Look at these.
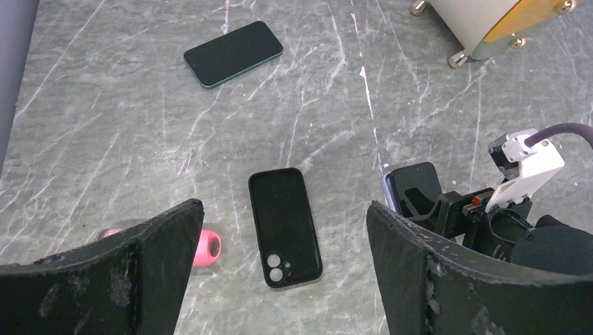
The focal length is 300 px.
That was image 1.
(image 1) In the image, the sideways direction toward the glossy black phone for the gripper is right.
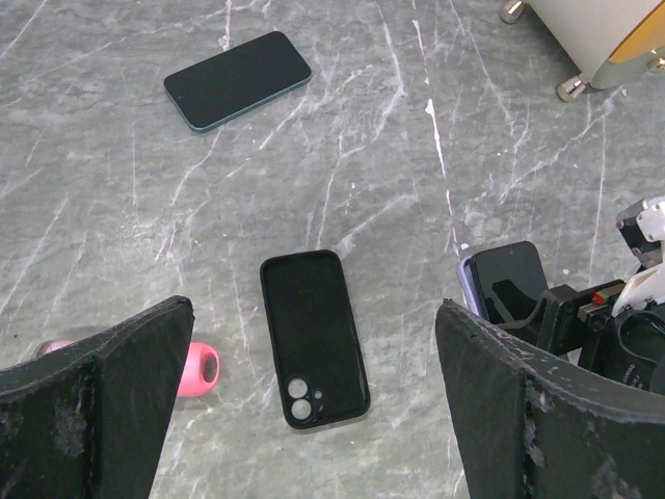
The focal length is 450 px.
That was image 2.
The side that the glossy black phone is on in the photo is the right.
